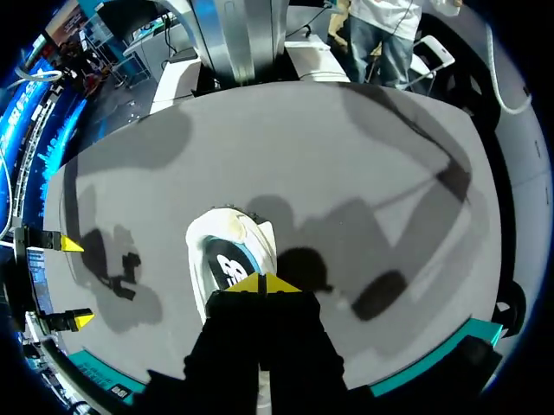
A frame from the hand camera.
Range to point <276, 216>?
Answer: 249 mm
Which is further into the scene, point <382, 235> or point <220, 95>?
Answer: Point <220, 95>
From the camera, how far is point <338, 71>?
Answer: 567 mm
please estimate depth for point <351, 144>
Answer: 266 mm
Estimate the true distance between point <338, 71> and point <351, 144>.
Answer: 568 mm
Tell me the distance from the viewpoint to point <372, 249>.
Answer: 235 mm
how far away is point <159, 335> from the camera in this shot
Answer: 215 mm
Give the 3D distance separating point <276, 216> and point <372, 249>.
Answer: 151 mm
